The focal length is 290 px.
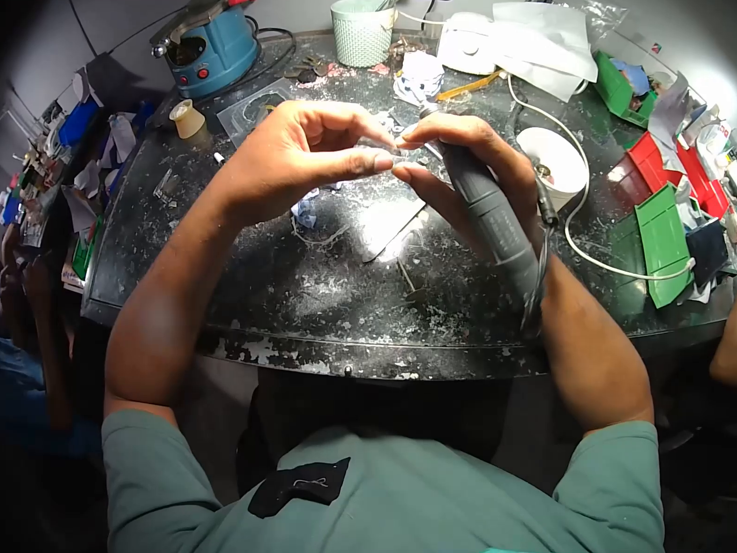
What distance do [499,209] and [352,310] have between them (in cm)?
16.6

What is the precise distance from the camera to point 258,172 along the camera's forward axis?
0.524 ft

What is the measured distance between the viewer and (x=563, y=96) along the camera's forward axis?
1.114ft

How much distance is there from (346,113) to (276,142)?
0.168 ft

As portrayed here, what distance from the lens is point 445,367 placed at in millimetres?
255

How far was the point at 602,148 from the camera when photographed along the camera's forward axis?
0.33m

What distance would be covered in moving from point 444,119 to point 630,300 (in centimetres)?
34.6

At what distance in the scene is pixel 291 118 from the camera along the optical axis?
160mm

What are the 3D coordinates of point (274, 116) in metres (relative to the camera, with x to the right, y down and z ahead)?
(-0.064, -0.103, 0.160)

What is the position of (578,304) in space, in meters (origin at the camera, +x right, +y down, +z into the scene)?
(0.175, 0.025, 0.193)

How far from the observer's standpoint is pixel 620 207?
0.30 metres

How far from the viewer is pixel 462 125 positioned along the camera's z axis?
0.14 m

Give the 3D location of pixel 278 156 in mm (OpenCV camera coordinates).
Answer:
(-57, -72, 159)

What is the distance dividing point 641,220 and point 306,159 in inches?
18.46

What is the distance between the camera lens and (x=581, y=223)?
0.29 meters

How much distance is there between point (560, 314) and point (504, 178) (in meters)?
0.13

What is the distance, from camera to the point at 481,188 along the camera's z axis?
156 mm
